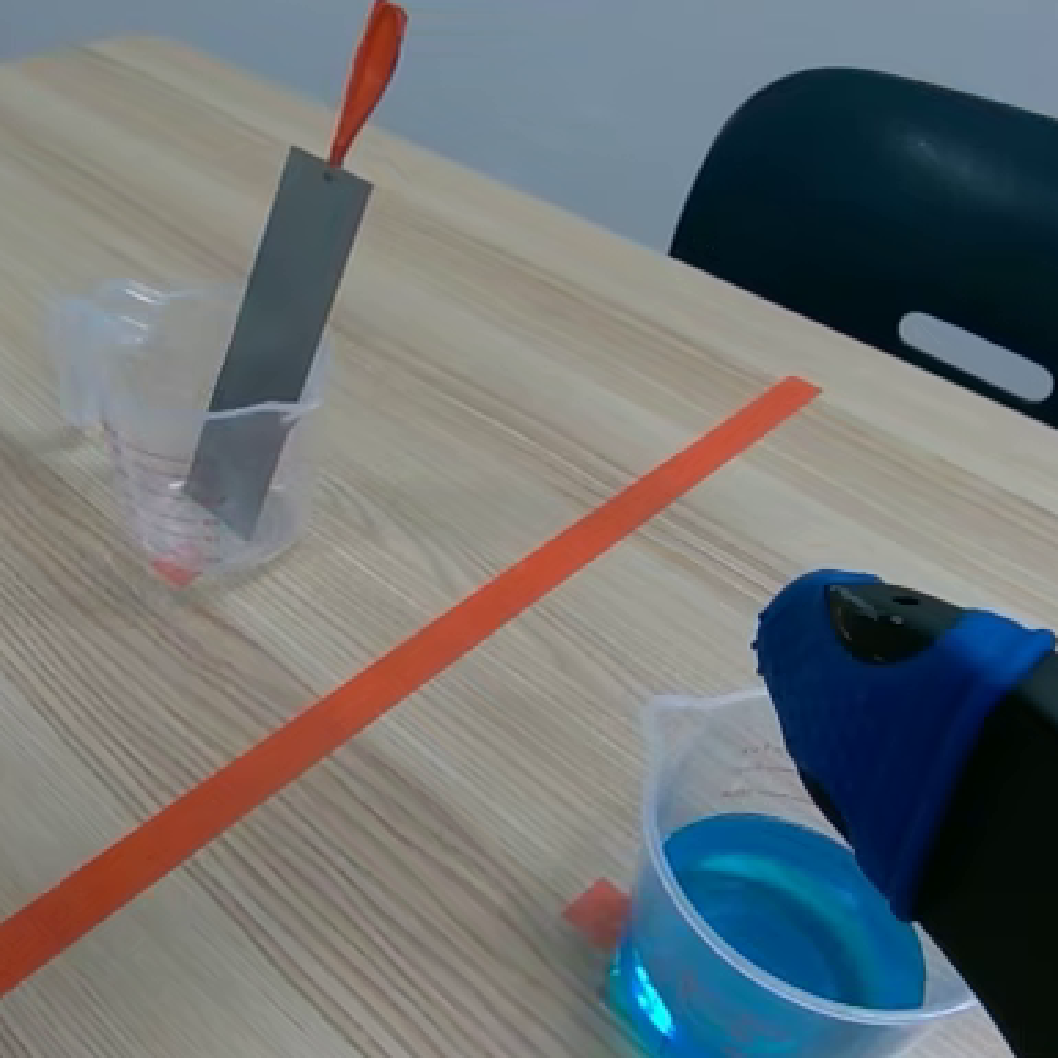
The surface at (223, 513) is 3.9 cm above the table.
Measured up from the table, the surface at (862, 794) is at 22.6 cm.
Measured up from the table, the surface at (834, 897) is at 3.3 cm.
